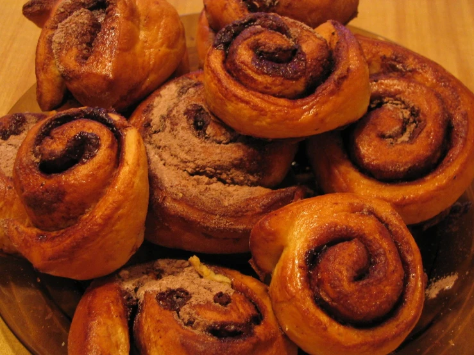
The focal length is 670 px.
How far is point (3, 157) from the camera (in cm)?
31.5
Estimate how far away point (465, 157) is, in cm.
30.7
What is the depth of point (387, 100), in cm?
32.6
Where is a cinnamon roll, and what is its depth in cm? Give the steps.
Pixel: (206, 173)
Opposite edges: (156, 91), (247, 250)
Apparent span = √((247 − 156)² + (250 − 91)²) = 183 px
Actual span ≈ 8.5 cm
Depth = focal length × actual span ÷ apparent span = 670 × 8.5 ÷ 183 = 31.1 cm
